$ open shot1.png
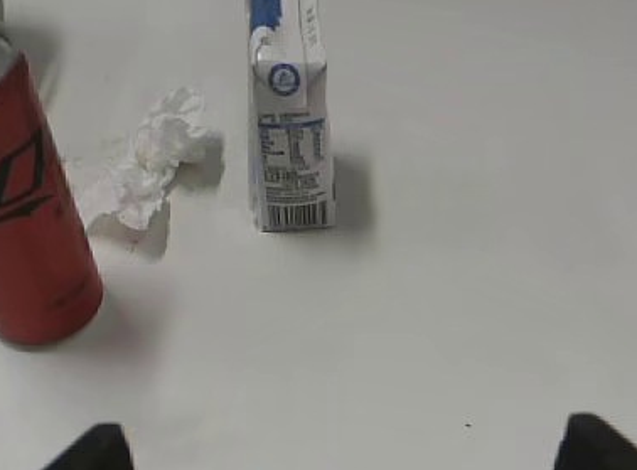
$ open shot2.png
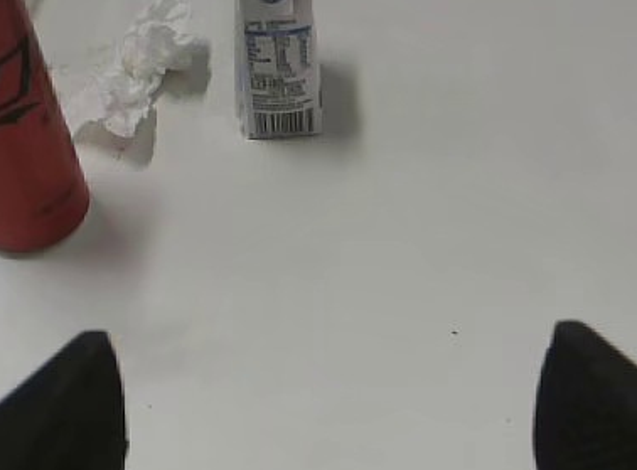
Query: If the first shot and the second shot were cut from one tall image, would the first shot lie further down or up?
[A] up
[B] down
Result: A
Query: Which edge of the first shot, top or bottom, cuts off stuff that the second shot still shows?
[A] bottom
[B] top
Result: A
